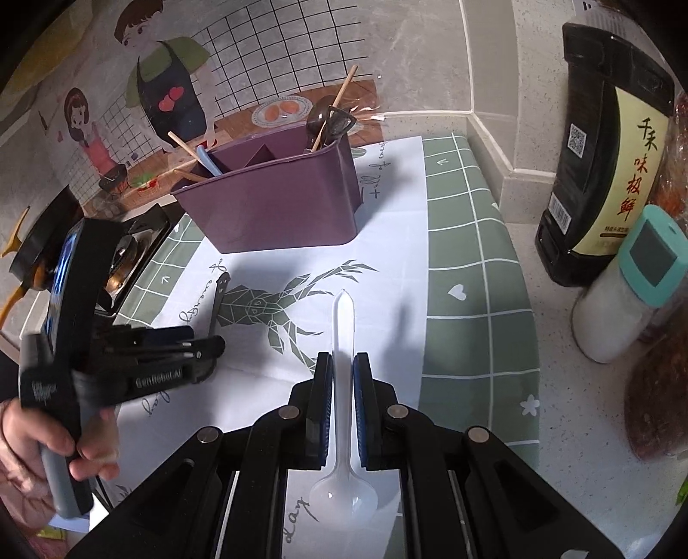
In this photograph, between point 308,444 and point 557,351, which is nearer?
point 308,444

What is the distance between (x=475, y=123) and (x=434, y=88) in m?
0.086

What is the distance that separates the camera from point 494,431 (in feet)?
0.404

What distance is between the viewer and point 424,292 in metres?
0.208

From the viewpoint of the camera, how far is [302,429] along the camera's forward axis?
0.233ft

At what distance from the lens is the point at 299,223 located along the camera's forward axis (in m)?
0.249

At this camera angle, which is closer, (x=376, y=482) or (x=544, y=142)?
(x=376, y=482)

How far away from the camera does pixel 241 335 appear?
22.4 cm

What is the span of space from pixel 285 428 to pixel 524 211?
0.915 feet

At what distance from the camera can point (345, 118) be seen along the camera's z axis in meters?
0.174

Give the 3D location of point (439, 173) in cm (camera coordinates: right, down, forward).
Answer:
(11.7, -14.4, 28.4)

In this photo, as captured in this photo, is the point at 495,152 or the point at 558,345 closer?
the point at 558,345

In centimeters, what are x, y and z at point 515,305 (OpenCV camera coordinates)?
(12.7, 1.0, 16.6)

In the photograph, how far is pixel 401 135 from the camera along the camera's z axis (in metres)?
0.361

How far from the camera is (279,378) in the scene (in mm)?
190

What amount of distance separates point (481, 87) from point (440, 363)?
1.141 ft

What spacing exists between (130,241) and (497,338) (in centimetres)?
53.4

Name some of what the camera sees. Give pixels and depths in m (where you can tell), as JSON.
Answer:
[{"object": "dark soy sauce bottle", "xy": [602, 172]}, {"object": "white plastic spoon", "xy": [344, 413], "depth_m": 0.117}]
